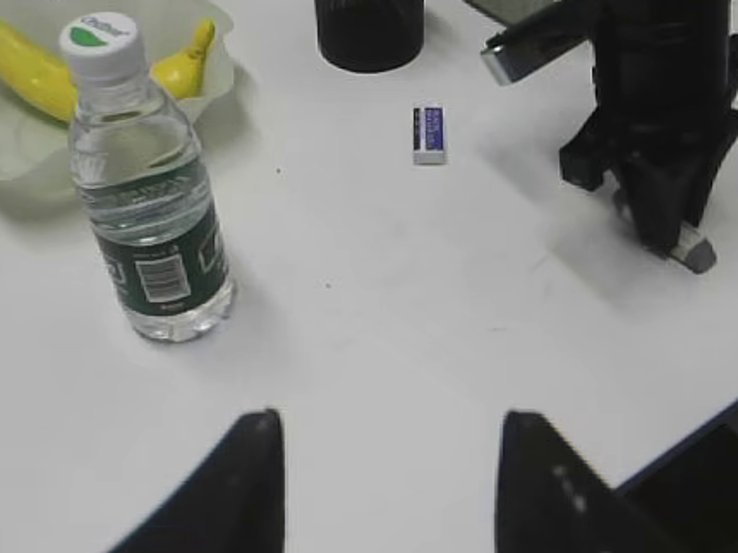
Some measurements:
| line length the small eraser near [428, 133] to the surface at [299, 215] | 10 cm |
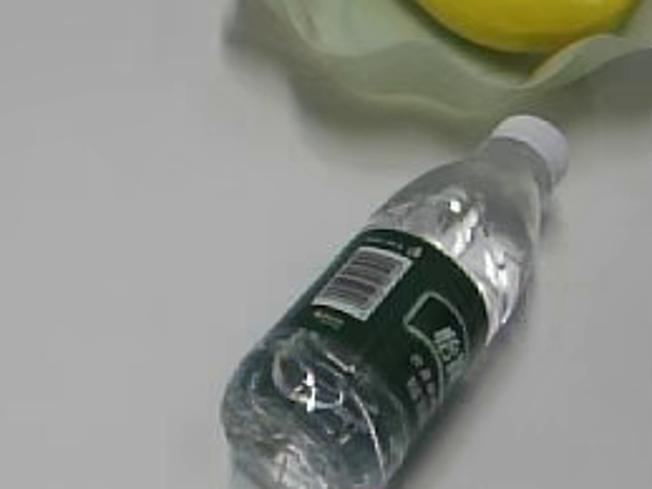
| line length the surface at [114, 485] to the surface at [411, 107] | 22 cm |
